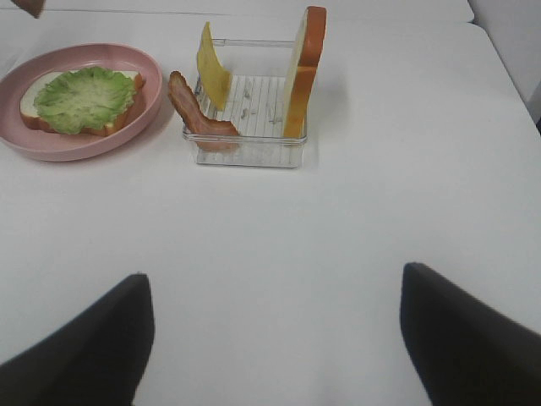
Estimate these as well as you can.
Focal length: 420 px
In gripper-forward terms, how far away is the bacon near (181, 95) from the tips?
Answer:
Around 34.2 cm forward.
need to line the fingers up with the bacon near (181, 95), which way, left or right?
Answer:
It's left for the bacon near (181, 95).
